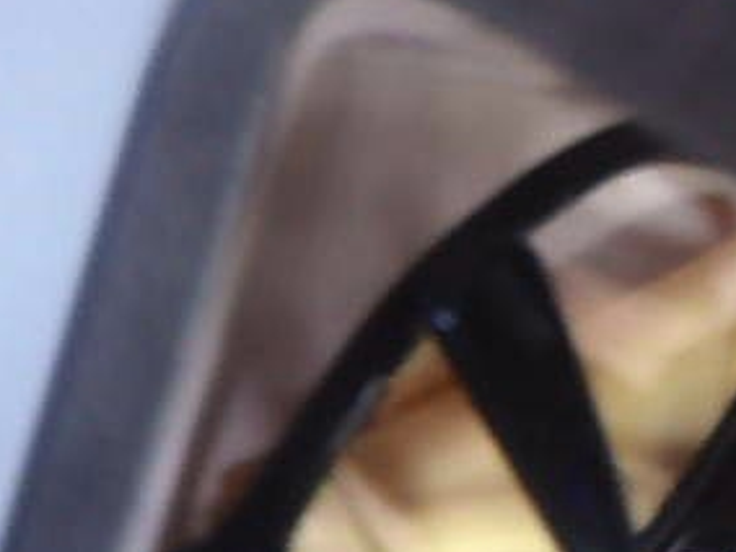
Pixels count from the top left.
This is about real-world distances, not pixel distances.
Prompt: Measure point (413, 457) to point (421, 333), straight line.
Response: about 11 millimetres

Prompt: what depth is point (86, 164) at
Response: about 88 millimetres

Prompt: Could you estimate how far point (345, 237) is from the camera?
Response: about 89 millimetres

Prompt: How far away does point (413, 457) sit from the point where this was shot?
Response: about 93 millimetres

